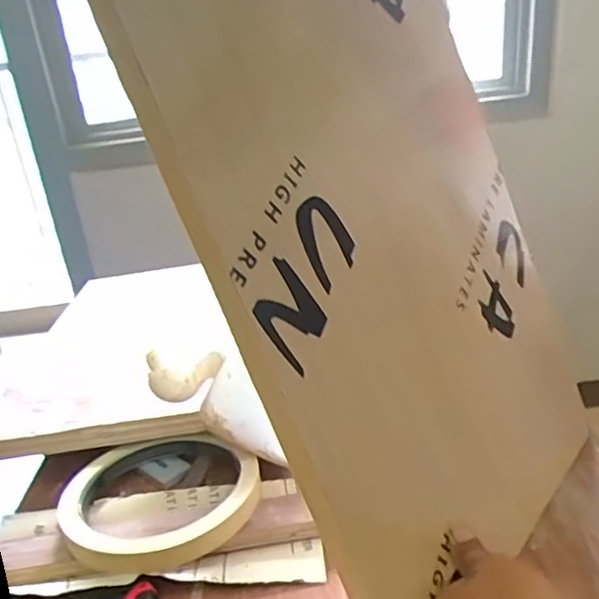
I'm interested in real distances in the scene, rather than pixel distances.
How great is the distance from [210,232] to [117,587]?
0.319 m

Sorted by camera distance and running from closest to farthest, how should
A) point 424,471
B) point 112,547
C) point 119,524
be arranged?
point 112,547 → point 119,524 → point 424,471

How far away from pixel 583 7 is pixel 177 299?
3.559 ft

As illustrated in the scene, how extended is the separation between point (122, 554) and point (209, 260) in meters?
0.290

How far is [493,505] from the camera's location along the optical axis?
187.8 cm

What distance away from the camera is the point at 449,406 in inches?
72.82

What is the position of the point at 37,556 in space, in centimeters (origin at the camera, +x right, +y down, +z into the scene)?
(-23.3, 22.9, 54.4)

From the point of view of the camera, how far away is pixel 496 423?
1879 millimetres

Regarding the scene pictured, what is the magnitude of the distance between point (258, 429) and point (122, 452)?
0.157 m

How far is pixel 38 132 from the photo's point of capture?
1.419 metres

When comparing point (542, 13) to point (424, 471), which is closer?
point (542, 13)

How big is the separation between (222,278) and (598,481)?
444mm

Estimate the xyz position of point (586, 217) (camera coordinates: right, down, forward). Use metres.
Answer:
(0.769, -0.219, 1.638)

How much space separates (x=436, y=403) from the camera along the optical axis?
1.847 metres

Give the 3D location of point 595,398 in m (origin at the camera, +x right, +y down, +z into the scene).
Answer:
(0.905, 0.302, 1.874)

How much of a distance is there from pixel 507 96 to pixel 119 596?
4.421ft

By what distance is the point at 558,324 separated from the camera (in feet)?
5.887

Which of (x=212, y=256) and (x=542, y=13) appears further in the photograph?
(x=542, y=13)

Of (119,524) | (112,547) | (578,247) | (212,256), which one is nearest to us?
(212,256)

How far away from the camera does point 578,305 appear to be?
1769 mm

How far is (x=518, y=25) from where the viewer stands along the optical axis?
1367 millimetres

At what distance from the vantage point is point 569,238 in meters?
1.666

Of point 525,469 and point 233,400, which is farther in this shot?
point 525,469
